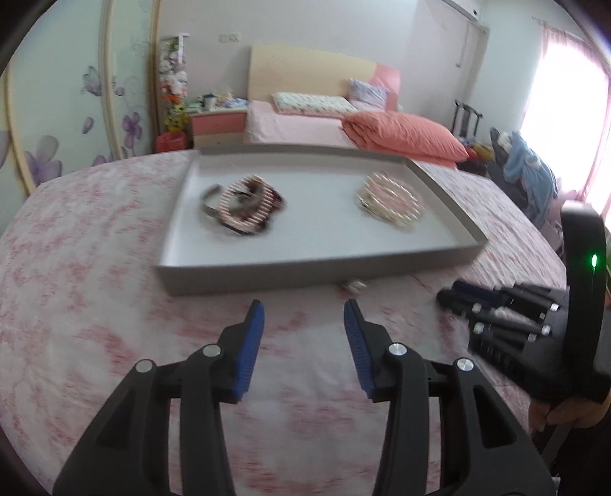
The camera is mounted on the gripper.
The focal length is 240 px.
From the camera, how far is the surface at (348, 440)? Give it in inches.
Looks like 4 inches.
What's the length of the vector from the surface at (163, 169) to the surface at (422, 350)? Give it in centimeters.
About 38 centimeters, straight-line.
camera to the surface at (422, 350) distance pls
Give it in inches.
The depth is 6 inches.
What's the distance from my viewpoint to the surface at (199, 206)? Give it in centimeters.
Depth: 23 centimeters.
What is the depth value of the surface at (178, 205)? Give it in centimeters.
I'd estimate 19 centimeters.
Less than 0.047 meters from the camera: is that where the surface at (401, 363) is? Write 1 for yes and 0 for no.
0
